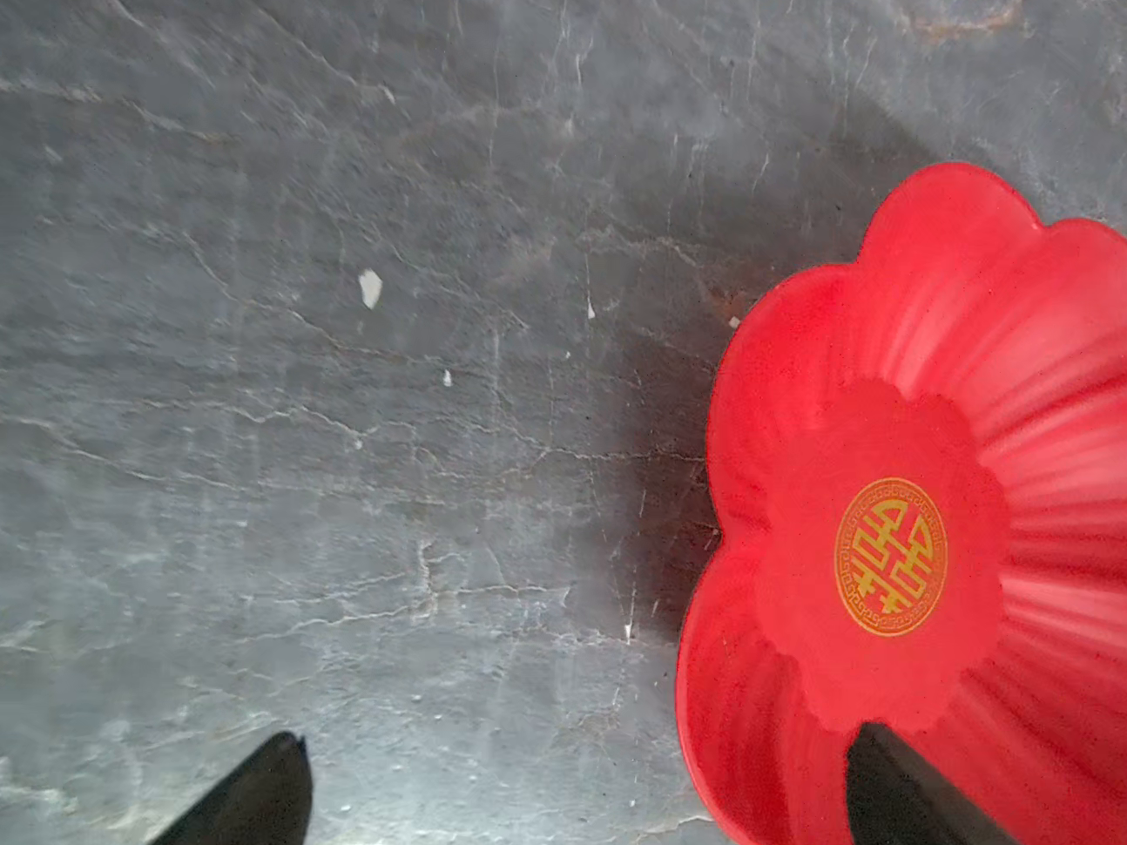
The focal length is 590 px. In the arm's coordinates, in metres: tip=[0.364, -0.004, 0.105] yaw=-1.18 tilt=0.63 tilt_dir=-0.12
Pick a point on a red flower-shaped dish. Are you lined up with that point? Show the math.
Red flower-shaped dish: at (964, 577)
Going straight down, the gripper lands at: (468, 628)
Error right in the picture ≈ 0.216 m
Error up in the picture ≈ 0.004 m
Picture right, in the arm's axes = (cos(yaw), sin(yaw)) = (cos(-1.18), sin(-1.18)) = (0.381, -0.925)
Picture up, in the arm's axes = (-sin(yaw), cos(yaw)) = (0.925, 0.381)
Move = error right * picture right + error up * picture up = 0.216 * (0.381, -0.925) + 0.004 * (0.925, 0.381) = (0.086, -0.198) m
New position = tip + move = (0.364, -0.004) + (0.086, -0.198) = (0.450, -0.202) m
Distance to move = sqrt(0.086^2 + (-0.198)^2) = 0.216 m
Lined up (within 0.02 m)? 0.216 >= 0.02, so no
